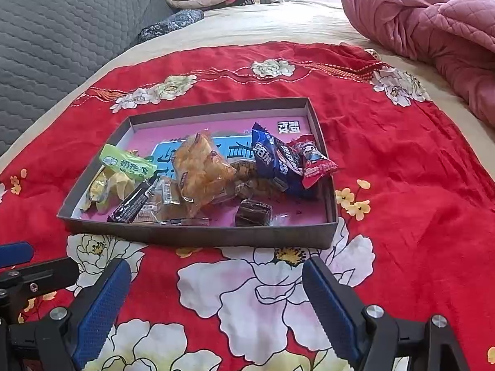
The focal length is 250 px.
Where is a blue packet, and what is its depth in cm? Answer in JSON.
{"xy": [272, 160], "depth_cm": 21.9}
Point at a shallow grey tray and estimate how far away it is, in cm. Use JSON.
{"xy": [197, 233], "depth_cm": 21.5}
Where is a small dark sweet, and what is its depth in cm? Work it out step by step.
Location: (254, 212)
Edge pixels: (236, 212), (272, 212)
Apparent size = 272 - 236 = 36 px
Physical size ≈ 3.1 cm
Depth = focal length × physical size / apparent size = 250 × 3.1 / 36 = 21.5 cm
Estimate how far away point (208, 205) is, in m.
0.259
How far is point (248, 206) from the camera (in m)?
0.219
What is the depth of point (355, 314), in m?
0.068
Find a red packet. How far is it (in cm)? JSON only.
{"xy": [313, 162], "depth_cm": 21.2}
